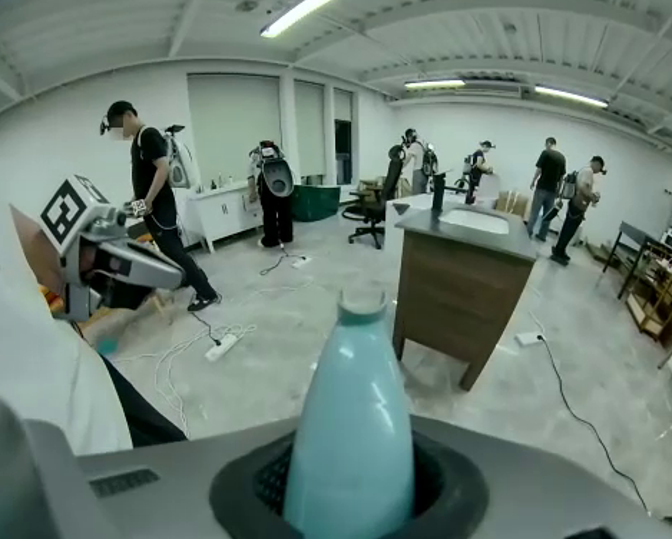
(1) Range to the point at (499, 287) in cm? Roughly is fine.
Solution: It's about 62 cm away.
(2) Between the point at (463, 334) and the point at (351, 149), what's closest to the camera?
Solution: It looks like the point at (463, 334) is nearer.
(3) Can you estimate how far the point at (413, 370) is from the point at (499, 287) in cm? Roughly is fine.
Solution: About 64 cm apart.
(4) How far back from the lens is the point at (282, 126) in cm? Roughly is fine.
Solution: That's 347 cm.
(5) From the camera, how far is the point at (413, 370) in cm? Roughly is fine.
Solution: Somewhere near 101 cm.
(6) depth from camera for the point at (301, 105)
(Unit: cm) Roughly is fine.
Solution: Looks like 360 cm.
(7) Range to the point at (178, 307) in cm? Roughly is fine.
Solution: Roughly 170 cm.
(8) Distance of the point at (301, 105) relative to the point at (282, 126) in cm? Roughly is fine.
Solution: About 63 cm.
